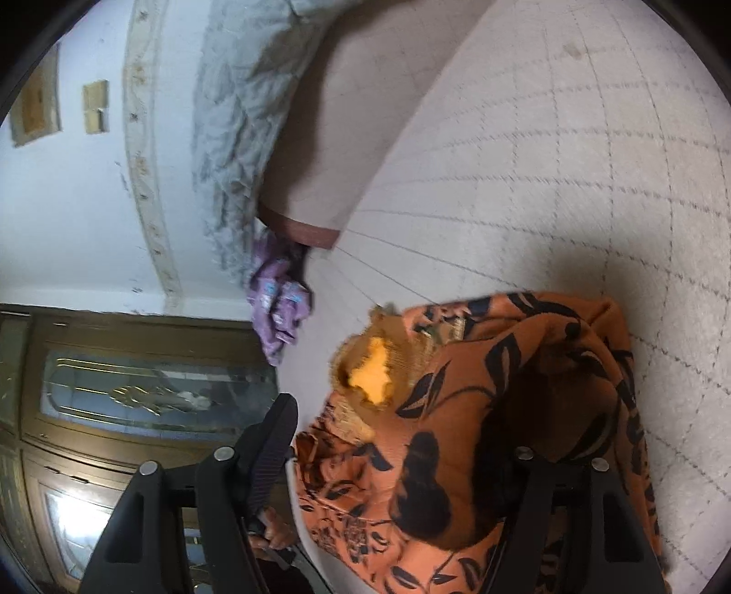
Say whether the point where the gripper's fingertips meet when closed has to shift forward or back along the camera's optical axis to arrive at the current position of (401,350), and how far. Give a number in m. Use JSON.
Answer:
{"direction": "forward", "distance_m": 0.107}

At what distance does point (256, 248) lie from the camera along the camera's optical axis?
477 millimetres

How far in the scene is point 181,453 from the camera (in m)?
0.921

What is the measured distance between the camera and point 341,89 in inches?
10.06

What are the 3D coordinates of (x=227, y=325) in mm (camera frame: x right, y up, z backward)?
(-691, -22, -1243)

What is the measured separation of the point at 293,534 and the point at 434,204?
19.88 inches

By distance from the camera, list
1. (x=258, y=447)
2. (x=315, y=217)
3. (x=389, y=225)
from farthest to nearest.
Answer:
(x=315, y=217) > (x=389, y=225) > (x=258, y=447)

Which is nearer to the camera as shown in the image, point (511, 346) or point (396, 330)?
point (511, 346)

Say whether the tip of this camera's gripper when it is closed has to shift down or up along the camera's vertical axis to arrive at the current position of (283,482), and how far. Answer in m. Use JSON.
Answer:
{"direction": "down", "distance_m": 0.690}

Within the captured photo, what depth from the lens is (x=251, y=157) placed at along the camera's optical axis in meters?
0.294

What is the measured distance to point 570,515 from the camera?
0.168ft

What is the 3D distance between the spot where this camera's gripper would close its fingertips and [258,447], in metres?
0.063

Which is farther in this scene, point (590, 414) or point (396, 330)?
point (396, 330)

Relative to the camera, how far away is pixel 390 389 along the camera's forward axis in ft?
0.839

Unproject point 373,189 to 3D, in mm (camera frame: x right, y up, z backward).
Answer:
(5, 181, -358)

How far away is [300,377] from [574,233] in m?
0.594

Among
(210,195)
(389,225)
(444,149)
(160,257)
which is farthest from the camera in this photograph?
(160,257)

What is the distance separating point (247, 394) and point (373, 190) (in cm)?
112.5

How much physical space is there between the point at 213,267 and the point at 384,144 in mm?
951

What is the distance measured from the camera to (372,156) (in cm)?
34.9

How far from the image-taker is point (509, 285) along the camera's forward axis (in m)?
0.153

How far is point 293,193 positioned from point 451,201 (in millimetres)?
304

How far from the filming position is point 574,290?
11.4 centimetres

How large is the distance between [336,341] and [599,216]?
0.380m

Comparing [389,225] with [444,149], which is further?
[389,225]

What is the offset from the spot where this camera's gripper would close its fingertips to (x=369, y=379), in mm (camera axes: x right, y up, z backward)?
(-1, -26, -164)

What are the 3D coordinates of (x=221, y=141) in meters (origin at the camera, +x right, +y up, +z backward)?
(-0.187, 0.227, -0.266)
